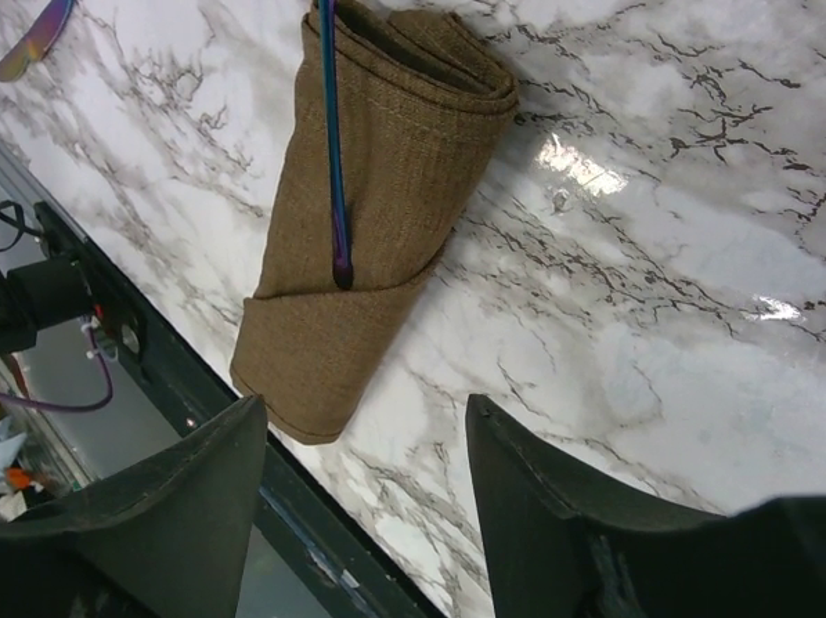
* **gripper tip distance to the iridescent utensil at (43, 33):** 43.3 cm.
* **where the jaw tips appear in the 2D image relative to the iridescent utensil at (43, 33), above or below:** Below.
